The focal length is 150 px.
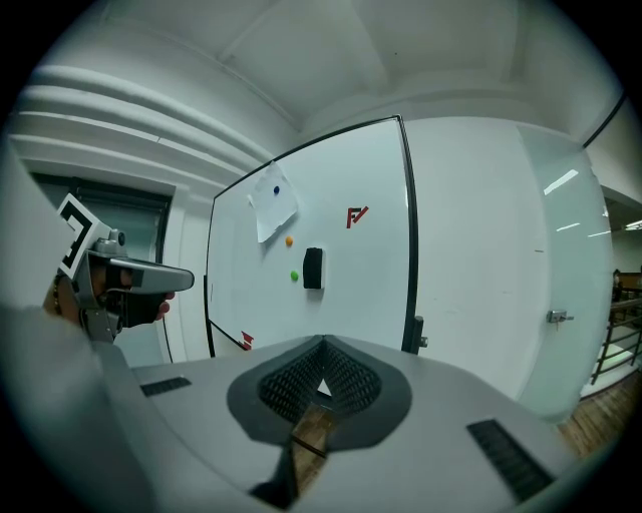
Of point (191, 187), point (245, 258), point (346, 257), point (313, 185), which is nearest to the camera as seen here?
point (346, 257)

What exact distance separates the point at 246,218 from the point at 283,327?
0.517 m

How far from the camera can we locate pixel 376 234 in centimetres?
35.9

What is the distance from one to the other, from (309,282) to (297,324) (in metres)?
0.167

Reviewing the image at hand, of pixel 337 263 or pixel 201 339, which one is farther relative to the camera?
pixel 201 339

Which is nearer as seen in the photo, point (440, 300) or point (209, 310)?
point (440, 300)

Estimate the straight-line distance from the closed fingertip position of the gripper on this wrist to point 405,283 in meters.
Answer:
0.287

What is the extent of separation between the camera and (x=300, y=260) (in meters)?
0.477

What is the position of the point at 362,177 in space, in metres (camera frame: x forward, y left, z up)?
(0.386, -0.110, 0.225)

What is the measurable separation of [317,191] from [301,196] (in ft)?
0.214

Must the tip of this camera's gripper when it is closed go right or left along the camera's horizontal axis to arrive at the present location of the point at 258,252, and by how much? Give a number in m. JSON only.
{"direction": "left", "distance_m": 0.260}

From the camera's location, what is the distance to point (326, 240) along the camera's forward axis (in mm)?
432

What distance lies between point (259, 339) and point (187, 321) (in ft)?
2.891

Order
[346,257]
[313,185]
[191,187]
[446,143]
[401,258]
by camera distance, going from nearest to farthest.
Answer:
1. [401,258]
2. [346,257]
3. [313,185]
4. [446,143]
5. [191,187]

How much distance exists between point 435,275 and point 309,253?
0.866 m

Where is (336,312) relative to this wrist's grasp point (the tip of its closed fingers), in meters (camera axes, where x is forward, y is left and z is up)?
(0.295, -0.044, -0.094)

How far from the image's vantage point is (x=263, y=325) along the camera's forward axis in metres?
0.561

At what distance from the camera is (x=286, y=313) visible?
49.6 cm

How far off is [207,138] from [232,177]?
1.561 ft

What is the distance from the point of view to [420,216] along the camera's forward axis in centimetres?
90.2

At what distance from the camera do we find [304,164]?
50.0 cm

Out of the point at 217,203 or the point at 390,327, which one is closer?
the point at 390,327

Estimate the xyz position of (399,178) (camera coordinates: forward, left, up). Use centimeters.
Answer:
(33.3, -19.3, 20.1)

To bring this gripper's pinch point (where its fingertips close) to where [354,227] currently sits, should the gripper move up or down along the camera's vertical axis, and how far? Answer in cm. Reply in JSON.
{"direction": "up", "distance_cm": 13.4}

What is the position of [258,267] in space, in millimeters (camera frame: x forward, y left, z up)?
(591, 265, -35)

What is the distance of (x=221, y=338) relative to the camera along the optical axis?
123.5 centimetres

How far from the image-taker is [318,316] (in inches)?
16.93
